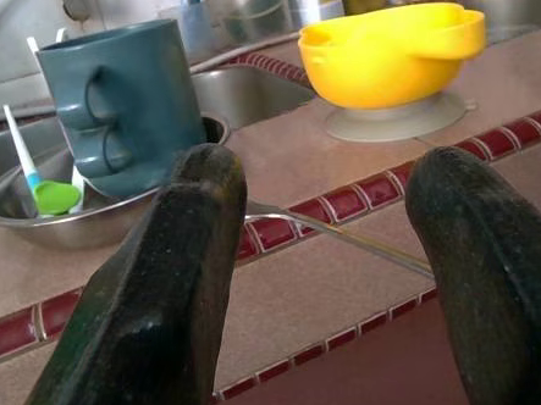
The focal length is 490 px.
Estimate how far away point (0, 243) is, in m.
0.278
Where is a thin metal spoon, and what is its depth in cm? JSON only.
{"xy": [261, 210], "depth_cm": 25.1}
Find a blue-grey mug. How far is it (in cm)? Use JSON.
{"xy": [121, 87], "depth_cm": 25.7}
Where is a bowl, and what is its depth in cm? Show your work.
Position in the image: (387, 57)
Opposite edges: (308, 73), (485, 40)
Apparent size = √((485 − 308)² + (73 − 40)²) = 180 px
Actual size ≈ 10.7 cm
Depth = focal length × actual size / apparent size = 490 × 10.7 / 180 = 29.1 cm
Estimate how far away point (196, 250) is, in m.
0.066
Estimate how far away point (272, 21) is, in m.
0.678
